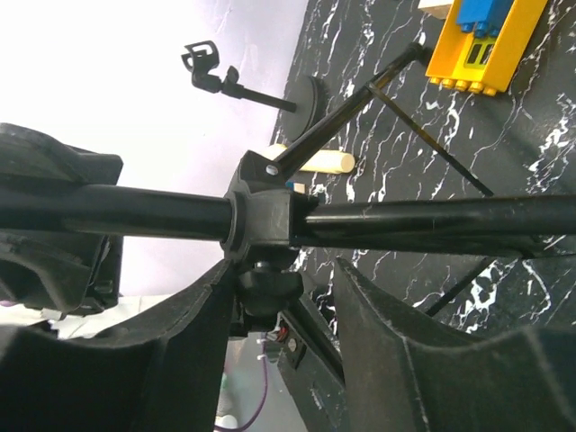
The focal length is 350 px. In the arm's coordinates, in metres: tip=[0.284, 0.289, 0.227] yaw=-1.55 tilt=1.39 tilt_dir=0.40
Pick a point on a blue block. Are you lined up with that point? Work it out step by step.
Blue block: at (482, 17)
Where the gripper would land if lowered vertically: (284, 266)
Gap right in the picture ≈ 0.006 m
Gap up in the picture ≈ 0.211 m
Picture right, in the arm's axes = (cos(yaw), sin(yaw)) = (cos(-1.55), sin(-1.55)) = (0.021, -1.000)
Picture up, in the arm's axes = (-sin(yaw), cos(yaw)) = (1.000, 0.021)
Move = gap right × picture right + gap up × picture up = 0.006 × (0.021, -1.000) + 0.211 × (1.000, 0.021) = (0.211, -0.002) m
Target = tip + move = (0.284, 0.289) + (0.211, -0.002) = (0.495, 0.287) m
Distance to move = √(0.211² + (-0.002)²) = 0.211 m
Lined up (within 0.02 m)? 0.211 ≥ 0.02, so no
